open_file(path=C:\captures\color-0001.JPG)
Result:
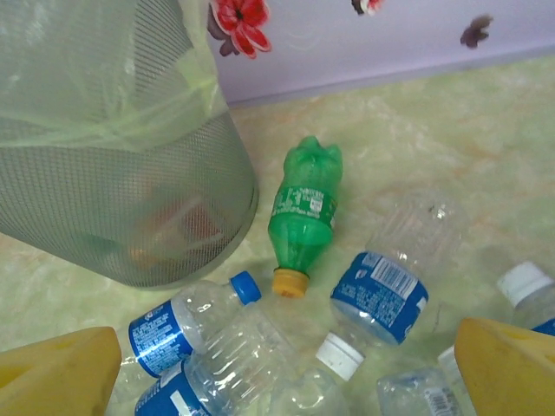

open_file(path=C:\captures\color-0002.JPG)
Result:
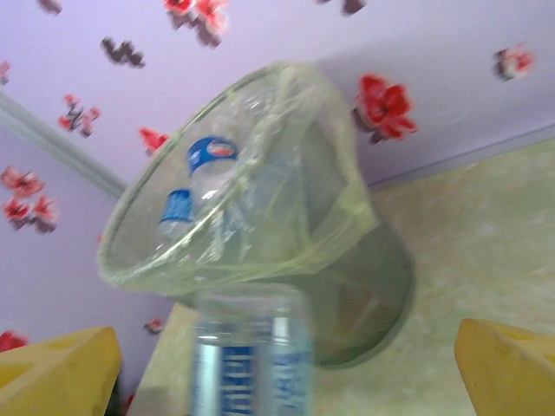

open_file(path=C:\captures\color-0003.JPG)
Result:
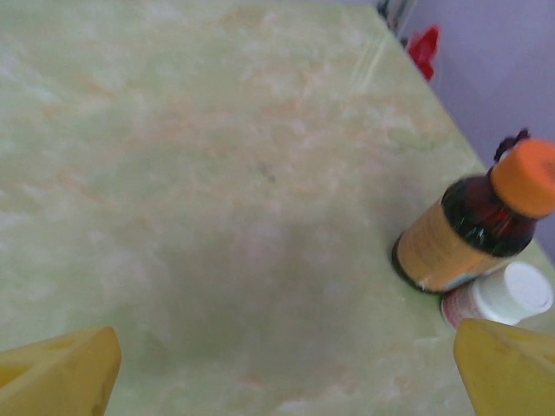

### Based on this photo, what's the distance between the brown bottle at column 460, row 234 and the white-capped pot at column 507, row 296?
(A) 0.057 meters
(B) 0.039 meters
(B)

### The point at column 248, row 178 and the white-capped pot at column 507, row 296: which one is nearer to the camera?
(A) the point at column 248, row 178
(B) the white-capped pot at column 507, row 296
(B)

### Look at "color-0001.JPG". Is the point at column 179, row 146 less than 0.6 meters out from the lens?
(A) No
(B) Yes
(B)

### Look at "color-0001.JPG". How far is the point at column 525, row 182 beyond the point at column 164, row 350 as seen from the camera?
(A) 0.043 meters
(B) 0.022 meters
(A)

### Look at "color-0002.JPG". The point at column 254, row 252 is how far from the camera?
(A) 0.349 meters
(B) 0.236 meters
(B)

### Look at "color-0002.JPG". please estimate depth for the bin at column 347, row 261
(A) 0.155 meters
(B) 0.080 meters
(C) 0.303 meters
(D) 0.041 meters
(C)

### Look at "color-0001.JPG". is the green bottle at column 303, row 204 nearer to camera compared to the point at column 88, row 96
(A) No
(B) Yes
(A)

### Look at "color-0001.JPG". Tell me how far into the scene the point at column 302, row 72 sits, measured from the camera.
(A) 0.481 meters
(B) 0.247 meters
(A)

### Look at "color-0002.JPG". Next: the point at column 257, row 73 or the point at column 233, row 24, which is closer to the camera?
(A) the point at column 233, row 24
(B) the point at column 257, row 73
(B)

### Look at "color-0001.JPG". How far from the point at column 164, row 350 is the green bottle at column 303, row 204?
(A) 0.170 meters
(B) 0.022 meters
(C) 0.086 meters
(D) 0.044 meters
(A)

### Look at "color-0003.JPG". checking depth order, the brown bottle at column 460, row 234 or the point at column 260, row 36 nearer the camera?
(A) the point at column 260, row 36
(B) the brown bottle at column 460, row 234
(B)

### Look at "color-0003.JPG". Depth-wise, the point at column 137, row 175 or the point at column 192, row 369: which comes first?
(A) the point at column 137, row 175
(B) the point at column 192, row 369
(B)

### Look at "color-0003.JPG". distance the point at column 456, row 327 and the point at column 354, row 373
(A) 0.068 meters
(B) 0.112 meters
(A)

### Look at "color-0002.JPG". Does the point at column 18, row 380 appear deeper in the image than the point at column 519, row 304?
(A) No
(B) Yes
(A)

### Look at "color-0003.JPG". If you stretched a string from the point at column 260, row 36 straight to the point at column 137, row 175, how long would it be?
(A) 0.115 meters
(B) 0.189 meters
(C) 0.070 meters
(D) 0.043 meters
(B)

